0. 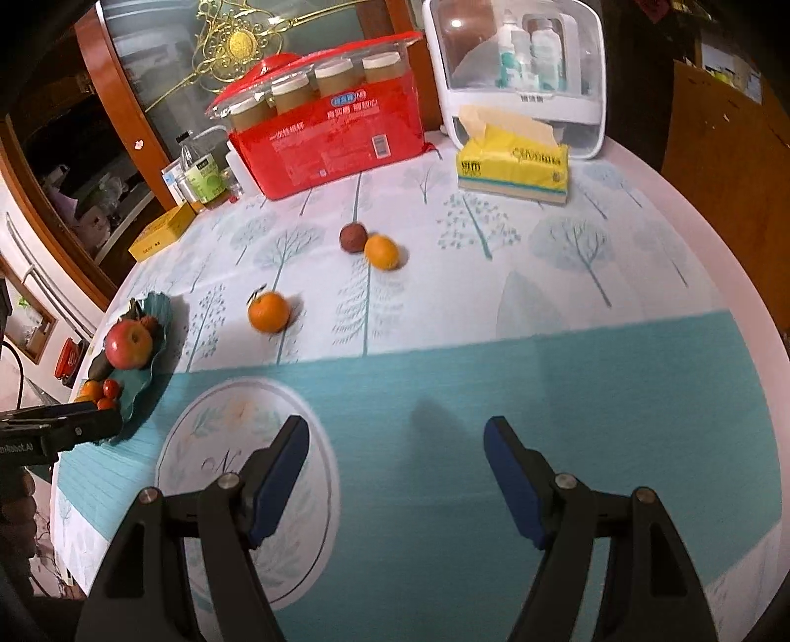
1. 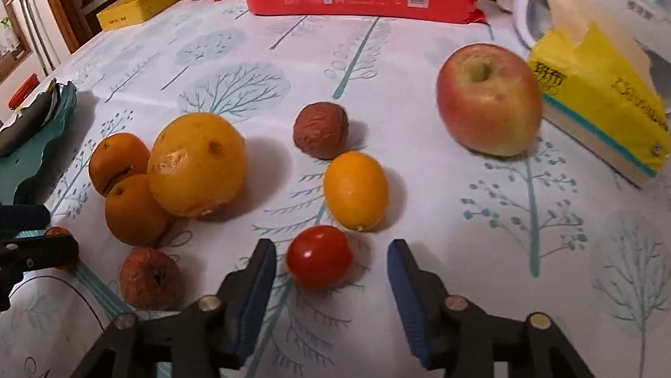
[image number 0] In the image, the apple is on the left.
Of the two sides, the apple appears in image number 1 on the right.
